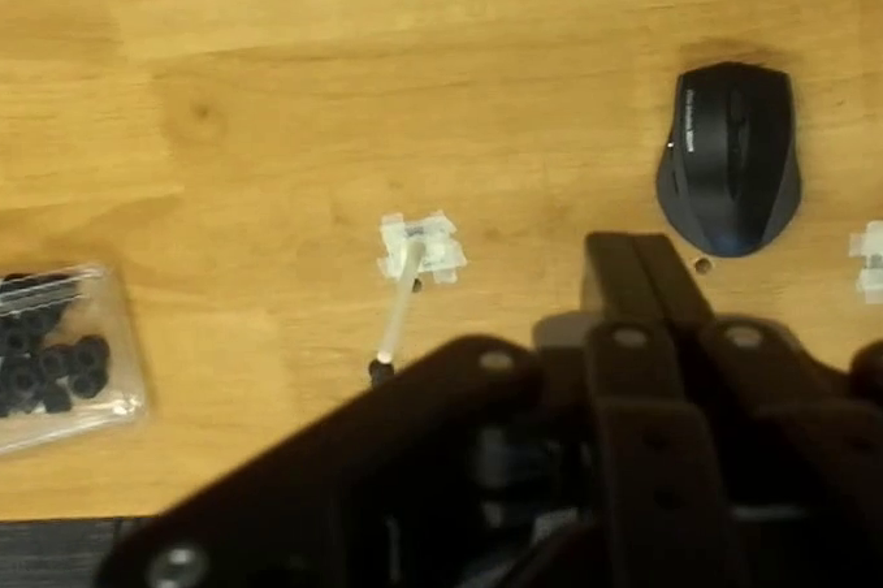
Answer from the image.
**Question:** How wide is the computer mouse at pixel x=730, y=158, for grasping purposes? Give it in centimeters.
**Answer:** About 6.9cm.

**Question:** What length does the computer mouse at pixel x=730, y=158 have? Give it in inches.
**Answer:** Somewhere around 4.1in.

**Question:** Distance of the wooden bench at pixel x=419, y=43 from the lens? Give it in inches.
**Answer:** Looks like 19.5in.

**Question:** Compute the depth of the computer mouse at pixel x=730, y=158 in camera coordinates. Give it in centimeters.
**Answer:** The depth is 48.3cm.

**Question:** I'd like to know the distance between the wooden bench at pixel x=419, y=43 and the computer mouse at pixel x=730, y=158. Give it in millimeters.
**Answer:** It's about 169mm.

